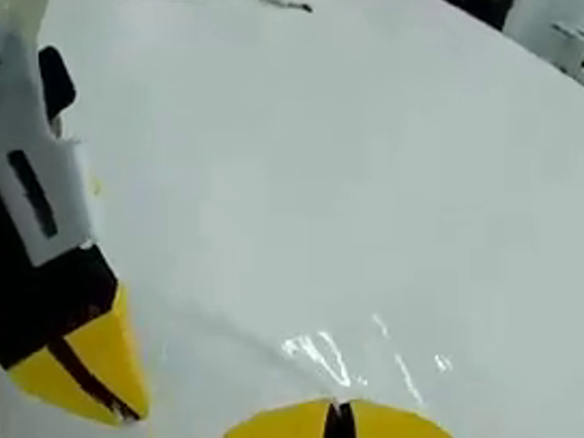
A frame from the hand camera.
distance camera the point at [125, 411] approximately 147 millimeters
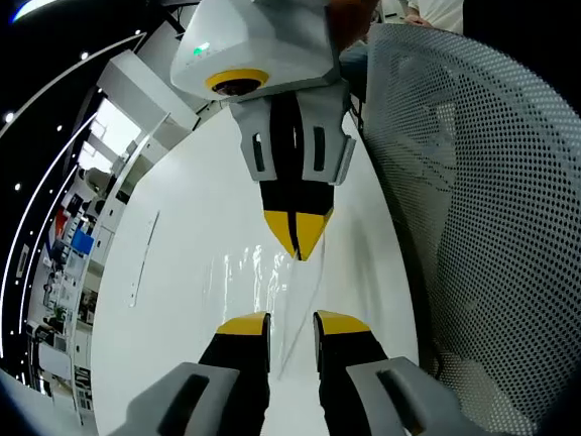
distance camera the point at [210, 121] approximately 763 millimeters
